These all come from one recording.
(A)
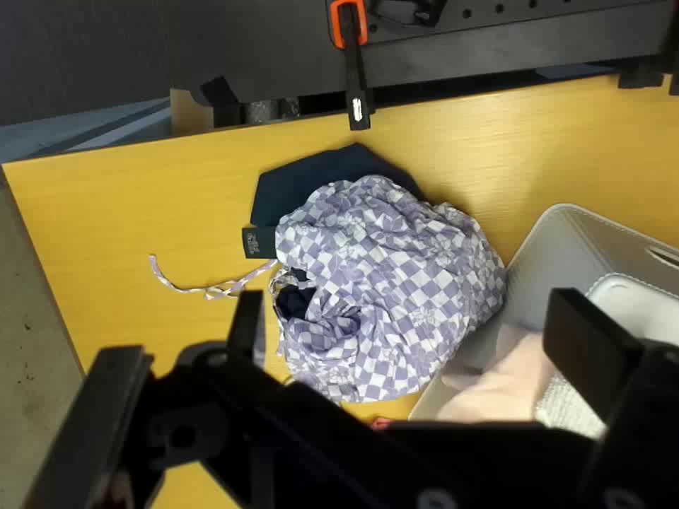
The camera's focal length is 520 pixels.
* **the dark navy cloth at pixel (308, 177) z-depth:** 0.601m.
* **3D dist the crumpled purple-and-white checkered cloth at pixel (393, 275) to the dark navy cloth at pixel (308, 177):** 0.156m.
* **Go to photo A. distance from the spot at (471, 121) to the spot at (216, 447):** 0.532m.
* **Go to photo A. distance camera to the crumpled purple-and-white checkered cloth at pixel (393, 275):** 0.541m.
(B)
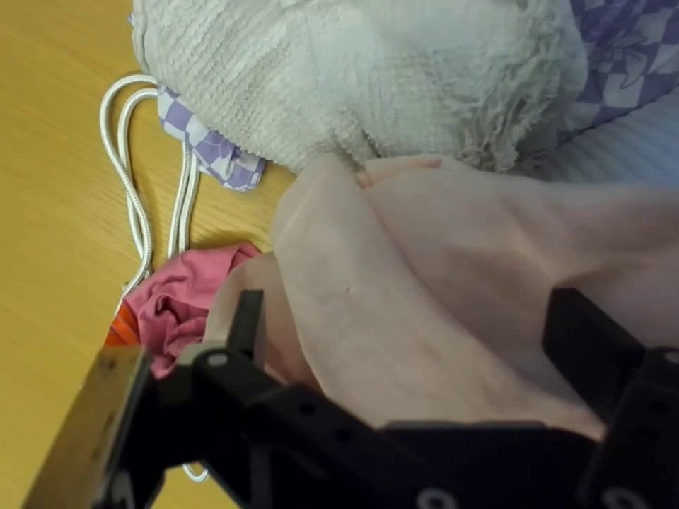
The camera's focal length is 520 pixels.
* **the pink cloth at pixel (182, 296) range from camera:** 0.358m.
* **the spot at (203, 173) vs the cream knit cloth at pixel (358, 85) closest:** The cream knit cloth at pixel (358, 85).
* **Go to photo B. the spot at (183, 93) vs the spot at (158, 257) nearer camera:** The spot at (183, 93).
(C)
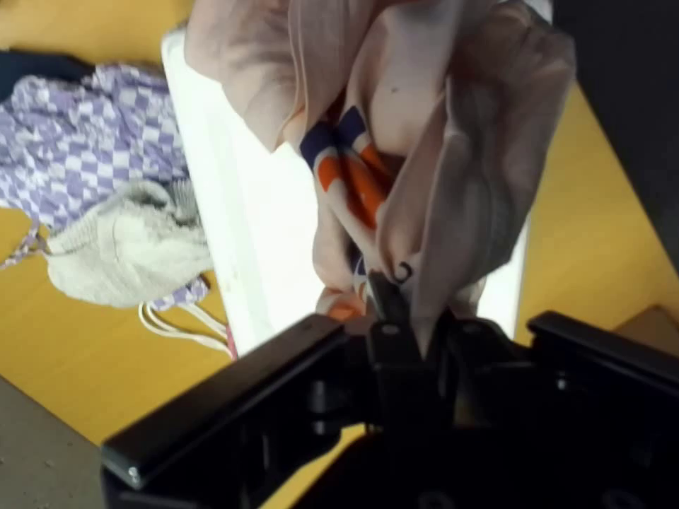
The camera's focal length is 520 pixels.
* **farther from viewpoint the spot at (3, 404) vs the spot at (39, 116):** The spot at (3, 404).
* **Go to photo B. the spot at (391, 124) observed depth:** 0.220m.
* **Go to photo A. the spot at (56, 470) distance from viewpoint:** 0.076m.
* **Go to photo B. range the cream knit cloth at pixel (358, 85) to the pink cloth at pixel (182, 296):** 0.208m.
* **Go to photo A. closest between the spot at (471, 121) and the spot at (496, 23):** The spot at (496, 23).
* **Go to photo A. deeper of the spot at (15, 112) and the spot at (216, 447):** The spot at (15, 112).
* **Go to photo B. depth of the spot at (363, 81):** 0.218m.
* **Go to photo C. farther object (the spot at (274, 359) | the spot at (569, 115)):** The spot at (569, 115).
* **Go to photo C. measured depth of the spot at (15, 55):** 0.525m.
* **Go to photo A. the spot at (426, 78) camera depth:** 0.481m.
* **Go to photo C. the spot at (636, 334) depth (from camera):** 0.640m.
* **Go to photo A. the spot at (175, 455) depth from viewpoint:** 0.101m.
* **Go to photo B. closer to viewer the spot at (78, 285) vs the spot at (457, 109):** The spot at (457, 109).
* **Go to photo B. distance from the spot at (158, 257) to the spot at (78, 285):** 0.085m.
